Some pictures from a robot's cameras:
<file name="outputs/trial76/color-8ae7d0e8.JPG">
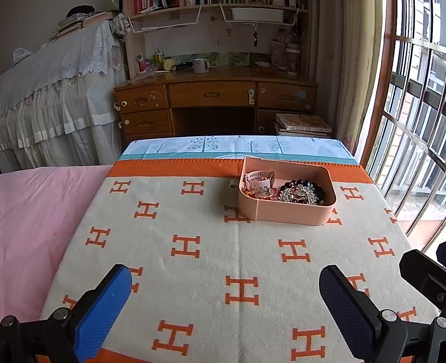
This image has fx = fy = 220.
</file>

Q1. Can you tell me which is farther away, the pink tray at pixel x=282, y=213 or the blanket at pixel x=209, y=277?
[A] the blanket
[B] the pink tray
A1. [B]

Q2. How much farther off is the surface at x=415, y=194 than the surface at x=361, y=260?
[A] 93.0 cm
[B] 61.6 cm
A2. [A]

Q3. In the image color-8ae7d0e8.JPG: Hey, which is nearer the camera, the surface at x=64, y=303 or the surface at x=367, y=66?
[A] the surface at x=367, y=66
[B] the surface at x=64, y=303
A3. [B]

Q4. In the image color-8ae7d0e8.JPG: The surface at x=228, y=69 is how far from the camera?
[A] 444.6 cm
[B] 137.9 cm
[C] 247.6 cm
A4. [B]

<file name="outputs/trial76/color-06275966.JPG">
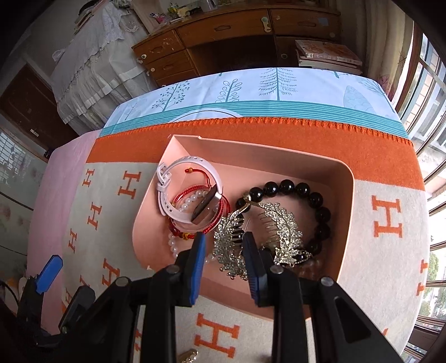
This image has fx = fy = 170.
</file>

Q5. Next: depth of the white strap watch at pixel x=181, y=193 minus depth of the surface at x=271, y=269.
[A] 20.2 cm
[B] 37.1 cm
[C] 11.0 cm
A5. [C]

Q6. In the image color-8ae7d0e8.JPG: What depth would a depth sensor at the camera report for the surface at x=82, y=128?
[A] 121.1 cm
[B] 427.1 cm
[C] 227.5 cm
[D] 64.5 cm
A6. [A]

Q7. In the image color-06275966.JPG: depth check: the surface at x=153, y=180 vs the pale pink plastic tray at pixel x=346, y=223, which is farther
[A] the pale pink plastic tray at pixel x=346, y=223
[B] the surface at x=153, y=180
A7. [B]

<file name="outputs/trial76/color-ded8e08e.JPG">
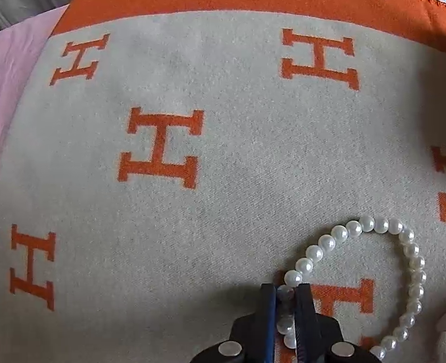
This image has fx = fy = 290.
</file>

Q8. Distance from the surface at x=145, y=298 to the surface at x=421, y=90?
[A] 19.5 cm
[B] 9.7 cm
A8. [A]

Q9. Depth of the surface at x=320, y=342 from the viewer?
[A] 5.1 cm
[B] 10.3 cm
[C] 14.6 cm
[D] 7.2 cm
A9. [D]

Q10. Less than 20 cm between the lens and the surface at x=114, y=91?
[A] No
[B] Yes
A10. [B]

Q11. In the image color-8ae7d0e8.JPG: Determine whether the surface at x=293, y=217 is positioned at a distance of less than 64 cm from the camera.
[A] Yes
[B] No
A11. [A]

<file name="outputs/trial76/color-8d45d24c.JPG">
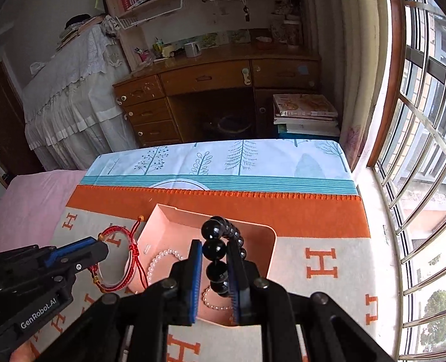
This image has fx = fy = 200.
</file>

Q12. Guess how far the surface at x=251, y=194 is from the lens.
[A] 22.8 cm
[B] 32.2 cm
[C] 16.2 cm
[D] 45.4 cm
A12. [B]

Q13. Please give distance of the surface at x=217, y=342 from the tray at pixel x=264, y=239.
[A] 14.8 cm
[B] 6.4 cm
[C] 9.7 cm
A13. [A]

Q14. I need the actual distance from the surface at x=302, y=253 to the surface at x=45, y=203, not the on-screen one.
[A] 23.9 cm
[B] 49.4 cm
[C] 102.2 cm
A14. [C]

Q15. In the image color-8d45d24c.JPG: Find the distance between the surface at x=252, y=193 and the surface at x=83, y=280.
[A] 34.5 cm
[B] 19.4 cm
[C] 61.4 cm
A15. [A]

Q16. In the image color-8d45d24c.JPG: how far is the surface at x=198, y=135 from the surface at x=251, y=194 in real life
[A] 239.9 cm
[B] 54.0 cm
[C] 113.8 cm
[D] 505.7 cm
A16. [C]

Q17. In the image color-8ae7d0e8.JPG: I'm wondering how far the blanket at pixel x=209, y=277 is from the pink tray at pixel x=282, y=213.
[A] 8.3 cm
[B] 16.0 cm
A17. [B]

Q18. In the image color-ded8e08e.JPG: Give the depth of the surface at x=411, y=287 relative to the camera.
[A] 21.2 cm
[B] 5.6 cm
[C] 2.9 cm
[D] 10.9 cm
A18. [D]

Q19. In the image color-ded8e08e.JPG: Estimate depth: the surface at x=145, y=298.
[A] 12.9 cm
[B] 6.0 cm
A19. [A]

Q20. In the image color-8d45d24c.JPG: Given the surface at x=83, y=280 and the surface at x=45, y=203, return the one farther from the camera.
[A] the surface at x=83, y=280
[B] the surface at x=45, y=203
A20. [B]

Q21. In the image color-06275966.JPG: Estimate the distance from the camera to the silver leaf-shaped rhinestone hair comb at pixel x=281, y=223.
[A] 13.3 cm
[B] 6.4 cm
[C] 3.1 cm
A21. [A]

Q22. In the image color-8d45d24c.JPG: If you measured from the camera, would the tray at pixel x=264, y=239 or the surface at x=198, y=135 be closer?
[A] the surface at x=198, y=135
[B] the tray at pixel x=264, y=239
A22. [B]

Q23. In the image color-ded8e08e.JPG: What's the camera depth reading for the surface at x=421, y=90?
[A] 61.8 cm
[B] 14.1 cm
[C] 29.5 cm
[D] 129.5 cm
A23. [B]

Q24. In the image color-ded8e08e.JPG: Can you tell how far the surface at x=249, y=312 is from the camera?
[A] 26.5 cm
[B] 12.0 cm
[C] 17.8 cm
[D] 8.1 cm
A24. [B]

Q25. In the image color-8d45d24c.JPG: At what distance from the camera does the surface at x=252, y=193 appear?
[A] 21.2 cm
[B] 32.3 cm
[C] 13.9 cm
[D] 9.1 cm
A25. [B]

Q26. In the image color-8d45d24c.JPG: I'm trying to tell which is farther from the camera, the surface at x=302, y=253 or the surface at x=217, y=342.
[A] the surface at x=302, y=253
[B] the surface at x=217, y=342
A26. [A]

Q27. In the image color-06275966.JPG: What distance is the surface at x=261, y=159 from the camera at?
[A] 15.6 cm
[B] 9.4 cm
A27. [A]

